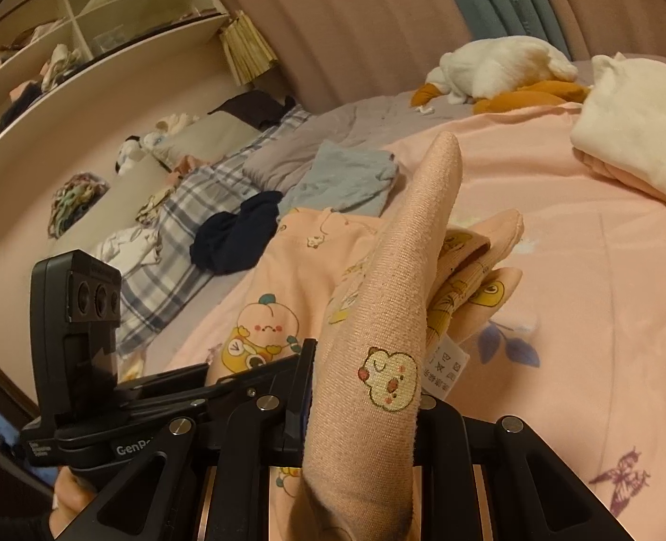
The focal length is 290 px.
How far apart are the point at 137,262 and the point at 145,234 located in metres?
0.089

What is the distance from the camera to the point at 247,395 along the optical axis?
12.5 cm

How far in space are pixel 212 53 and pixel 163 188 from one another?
1029mm

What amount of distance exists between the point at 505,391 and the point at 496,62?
0.689 metres

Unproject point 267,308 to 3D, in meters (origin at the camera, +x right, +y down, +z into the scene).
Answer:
(-0.037, 0.022, 0.163)

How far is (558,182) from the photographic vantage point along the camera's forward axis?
13.92 inches

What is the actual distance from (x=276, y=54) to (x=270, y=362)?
5.542 feet

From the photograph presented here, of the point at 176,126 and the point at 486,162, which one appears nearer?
the point at 486,162

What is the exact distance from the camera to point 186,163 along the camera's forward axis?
3.251 feet

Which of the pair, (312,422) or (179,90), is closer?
(312,422)

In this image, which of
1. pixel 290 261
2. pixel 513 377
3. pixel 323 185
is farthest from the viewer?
pixel 323 185

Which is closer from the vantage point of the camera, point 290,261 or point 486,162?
point 290,261

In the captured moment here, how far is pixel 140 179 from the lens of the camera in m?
0.953

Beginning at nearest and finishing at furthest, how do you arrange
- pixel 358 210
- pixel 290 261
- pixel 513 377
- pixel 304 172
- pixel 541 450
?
1. pixel 541 450
2. pixel 290 261
3. pixel 513 377
4. pixel 358 210
5. pixel 304 172

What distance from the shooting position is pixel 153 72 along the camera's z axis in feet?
3.469

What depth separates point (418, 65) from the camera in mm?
1016

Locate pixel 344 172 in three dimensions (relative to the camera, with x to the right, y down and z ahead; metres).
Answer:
(0.025, -0.221, 0.634)

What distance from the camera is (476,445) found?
0.204 feet

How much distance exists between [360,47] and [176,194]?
1.038 m

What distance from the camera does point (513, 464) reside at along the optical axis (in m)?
0.049

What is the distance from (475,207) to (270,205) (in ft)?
1.519

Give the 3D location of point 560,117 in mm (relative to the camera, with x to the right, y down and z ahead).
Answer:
(401, -275, 348)

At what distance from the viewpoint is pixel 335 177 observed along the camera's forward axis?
25.49 inches
